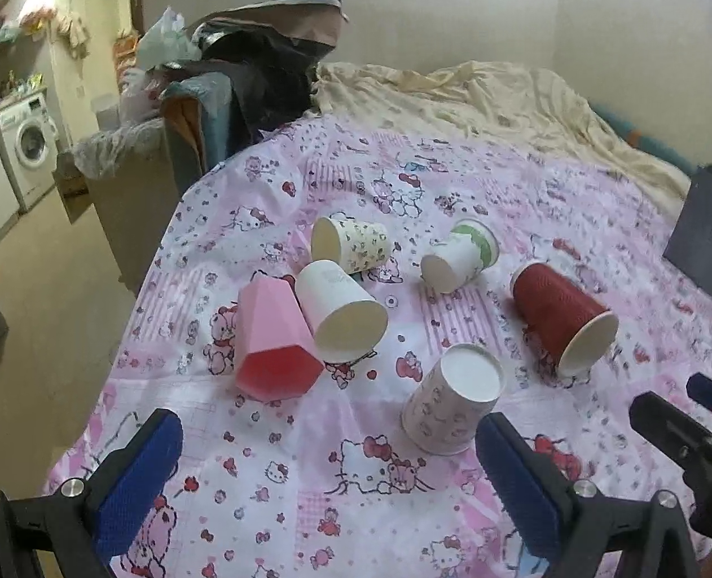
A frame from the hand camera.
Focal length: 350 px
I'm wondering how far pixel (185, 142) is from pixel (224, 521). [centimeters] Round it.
51 cm
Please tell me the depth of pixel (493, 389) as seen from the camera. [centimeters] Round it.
23 cm
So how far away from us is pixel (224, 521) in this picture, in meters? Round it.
0.17 m
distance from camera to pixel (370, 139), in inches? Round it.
32 in
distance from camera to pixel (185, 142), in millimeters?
465 mm
